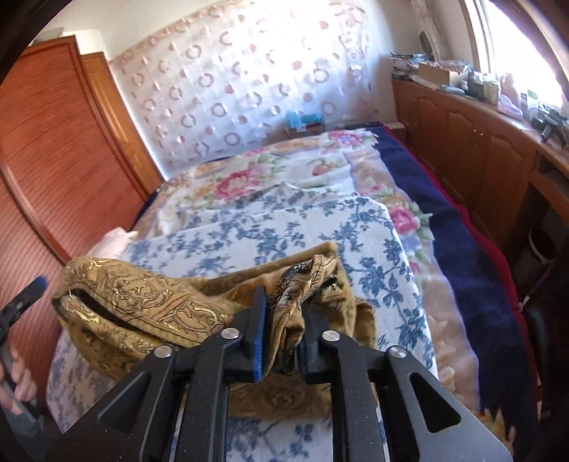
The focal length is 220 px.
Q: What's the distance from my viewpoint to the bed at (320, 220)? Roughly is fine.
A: 0.29 meters
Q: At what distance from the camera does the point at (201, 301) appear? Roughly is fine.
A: 0.12 meters
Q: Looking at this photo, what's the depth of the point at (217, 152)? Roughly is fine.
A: 1.93 meters
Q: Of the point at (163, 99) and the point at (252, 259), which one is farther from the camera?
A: the point at (163, 99)
